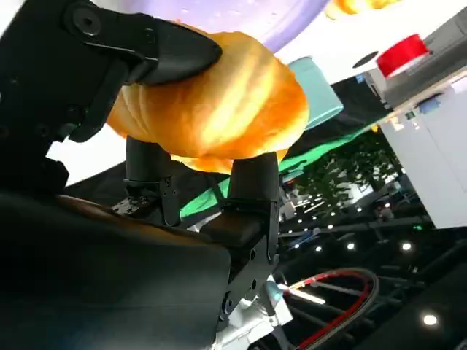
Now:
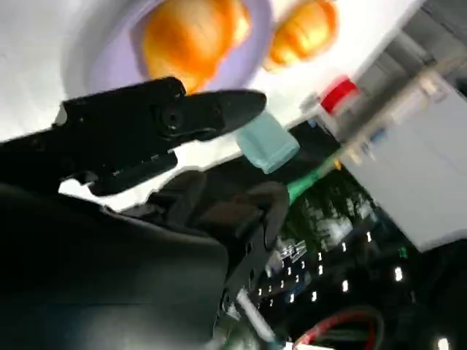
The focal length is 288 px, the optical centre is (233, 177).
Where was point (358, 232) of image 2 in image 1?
[377, 196]
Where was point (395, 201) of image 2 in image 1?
[425, 175]
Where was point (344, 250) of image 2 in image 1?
[359, 210]
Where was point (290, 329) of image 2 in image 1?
[288, 272]
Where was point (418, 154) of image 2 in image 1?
out of view
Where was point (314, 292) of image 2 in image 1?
[319, 247]
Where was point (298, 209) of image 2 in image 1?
[322, 167]
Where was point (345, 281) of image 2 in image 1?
[352, 241]
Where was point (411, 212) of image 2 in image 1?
[439, 189]
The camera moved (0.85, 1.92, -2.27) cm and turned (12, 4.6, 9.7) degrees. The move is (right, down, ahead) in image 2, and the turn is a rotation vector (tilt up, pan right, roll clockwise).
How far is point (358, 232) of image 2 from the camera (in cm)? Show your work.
In image 1: (377, 196)
Lens distortion: small
With the camera's turn undone = (377, 196) rotated by (-12, -4.6, -9.7) degrees = (359, 233)
Disparity in x = 359 − 358 = 1 px, too small to triangulate
Depth by eye ≈ 454.6 cm
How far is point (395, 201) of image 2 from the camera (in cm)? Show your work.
In image 1: (425, 175)
Lens distortion: small
With the camera's turn undone = (425, 175) rotated by (-12, -4.6, -9.7) degrees = (397, 205)
Disparity in y = 205 − 201 = 4 px, too small to triangulate
Depth by eye ≈ 224.5 cm
